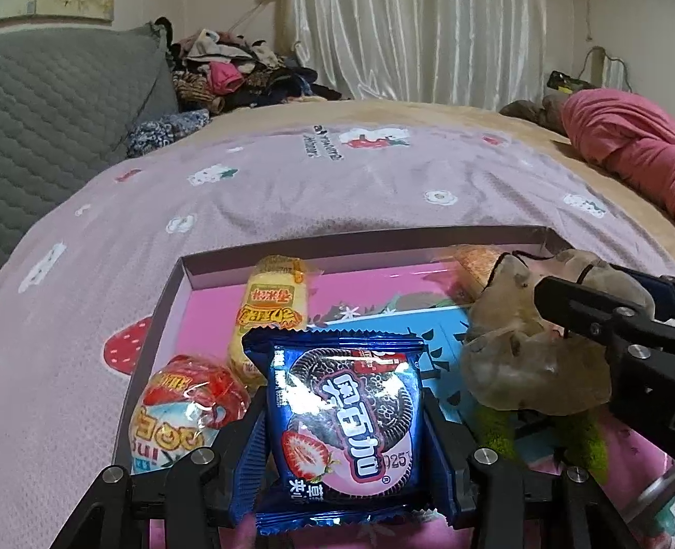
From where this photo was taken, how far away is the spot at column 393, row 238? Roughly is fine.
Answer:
roughly 233 millimeters
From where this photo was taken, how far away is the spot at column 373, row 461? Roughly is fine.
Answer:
roughly 83 millimeters
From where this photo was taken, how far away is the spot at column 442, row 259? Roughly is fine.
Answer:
roughly 239 millimeters
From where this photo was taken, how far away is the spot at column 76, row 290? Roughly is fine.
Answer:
roughly 233 millimeters
